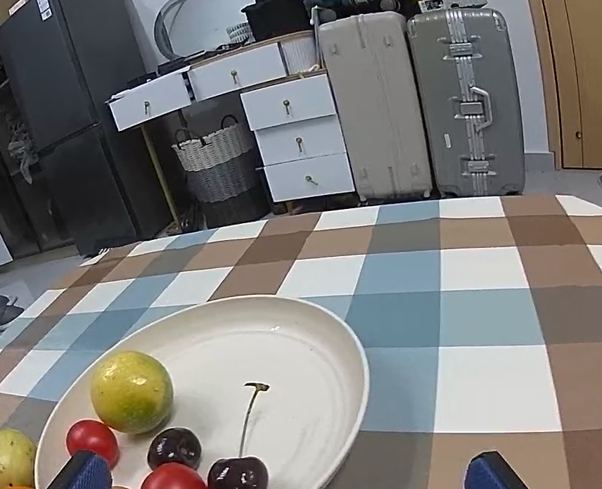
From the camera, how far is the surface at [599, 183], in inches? 61.8 in
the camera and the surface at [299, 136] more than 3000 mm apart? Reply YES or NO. NO
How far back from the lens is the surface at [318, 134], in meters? 1.615 m
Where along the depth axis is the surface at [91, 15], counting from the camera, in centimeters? 177.6 cm
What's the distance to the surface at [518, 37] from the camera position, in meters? 1.600 m
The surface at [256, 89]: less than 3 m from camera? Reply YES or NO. YES
